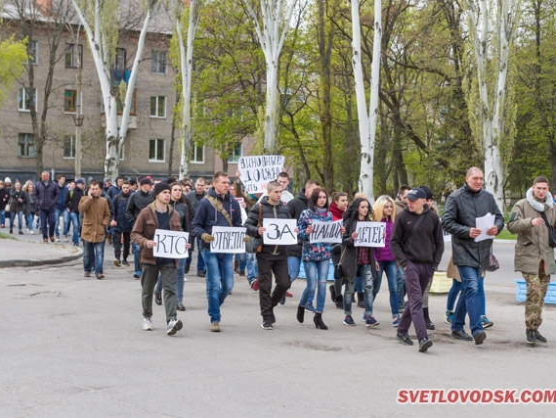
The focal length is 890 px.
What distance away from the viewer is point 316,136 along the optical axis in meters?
47.6

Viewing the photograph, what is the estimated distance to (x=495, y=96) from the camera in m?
32.8

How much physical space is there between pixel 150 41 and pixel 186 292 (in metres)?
49.8

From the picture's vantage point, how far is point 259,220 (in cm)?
1162

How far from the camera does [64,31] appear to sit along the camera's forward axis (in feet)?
205

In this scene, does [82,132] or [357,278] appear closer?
[357,278]

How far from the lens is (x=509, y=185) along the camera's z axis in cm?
6074

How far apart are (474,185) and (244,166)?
28.0 feet

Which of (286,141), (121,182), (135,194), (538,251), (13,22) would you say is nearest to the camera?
(538,251)

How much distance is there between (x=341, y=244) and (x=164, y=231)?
2.71 metres

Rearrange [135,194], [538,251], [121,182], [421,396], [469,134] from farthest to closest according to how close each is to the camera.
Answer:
1. [469,134]
2. [121,182]
3. [135,194]
4. [538,251]
5. [421,396]

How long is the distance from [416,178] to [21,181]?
88.7 ft

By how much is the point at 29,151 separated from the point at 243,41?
885 inches

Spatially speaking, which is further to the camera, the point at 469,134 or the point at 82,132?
the point at 82,132

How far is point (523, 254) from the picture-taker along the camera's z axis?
34.4 ft

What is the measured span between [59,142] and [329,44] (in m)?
28.6

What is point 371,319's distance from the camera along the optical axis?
11636 mm

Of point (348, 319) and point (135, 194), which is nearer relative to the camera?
point (348, 319)

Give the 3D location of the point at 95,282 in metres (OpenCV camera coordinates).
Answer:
(-3.35, 1.34, 16.36)

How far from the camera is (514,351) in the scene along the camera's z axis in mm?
9918

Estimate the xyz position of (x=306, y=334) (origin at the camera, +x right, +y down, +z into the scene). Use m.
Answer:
(0.35, 1.55, 11.02)

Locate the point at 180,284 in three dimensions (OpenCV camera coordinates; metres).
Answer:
(-1.39, 1.07, 12.69)

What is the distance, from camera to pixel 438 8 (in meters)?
39.7
